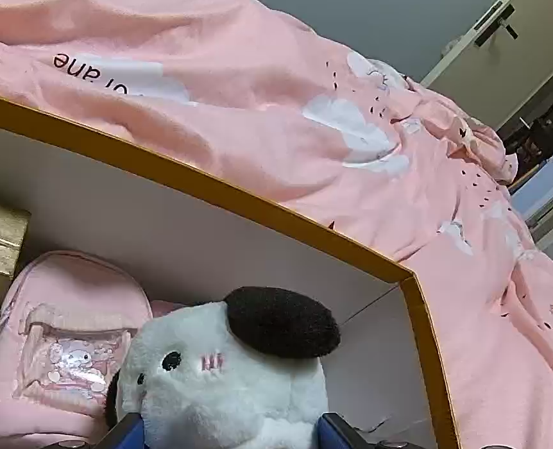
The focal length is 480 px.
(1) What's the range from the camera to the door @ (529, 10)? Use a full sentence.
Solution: The door @ (529, 10) is at a depth of 179.6 centimeters.
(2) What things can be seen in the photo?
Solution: Plush toy, pink bag, open box, pink bedding, door
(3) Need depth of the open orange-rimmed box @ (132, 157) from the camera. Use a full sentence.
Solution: The distance from the camera to the open orange-rimmed box @ (132, 157) is 21.8 centimeters.
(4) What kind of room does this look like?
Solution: A bedroom
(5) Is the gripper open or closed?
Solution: Open
